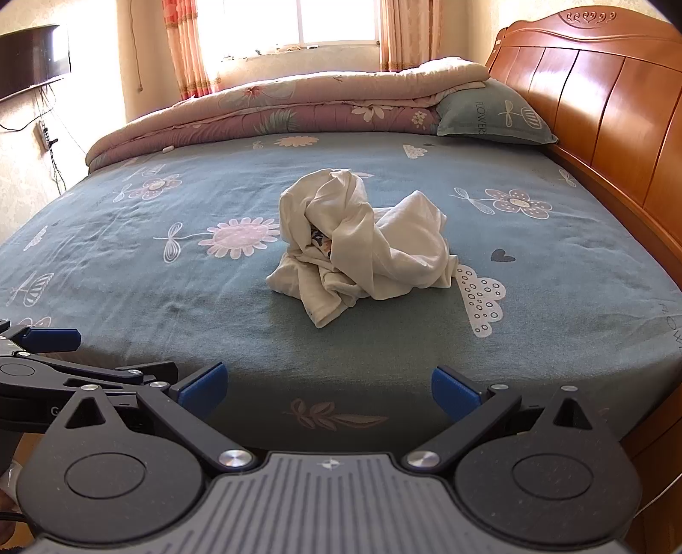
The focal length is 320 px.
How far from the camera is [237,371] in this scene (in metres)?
0.324

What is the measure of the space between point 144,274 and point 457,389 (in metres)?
0.511

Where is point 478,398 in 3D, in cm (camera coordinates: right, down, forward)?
(4.5, 3.9, 9.2)

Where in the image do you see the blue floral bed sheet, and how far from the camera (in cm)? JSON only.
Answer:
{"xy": [170, 277], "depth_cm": 44.6}

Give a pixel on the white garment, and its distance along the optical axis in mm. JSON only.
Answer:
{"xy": [363, 251], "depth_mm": 345}

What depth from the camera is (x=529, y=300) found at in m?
0.377

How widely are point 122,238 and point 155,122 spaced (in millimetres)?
902

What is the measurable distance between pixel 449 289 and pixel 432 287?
23 mm

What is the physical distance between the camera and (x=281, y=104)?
1.061 m

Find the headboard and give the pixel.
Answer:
(598, 84)

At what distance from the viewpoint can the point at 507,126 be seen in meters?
0.872

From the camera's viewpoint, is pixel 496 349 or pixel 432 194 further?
pixel 432 194

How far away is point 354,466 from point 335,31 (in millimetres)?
2922

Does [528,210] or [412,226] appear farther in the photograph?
[528,210]

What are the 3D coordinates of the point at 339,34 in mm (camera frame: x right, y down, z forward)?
(6, -2036, 2105)

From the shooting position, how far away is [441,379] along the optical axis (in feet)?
0.396

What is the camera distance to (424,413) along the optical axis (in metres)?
0.304

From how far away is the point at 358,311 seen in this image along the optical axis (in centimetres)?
38.0

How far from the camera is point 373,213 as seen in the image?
361 mm

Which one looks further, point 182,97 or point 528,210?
point 182,97
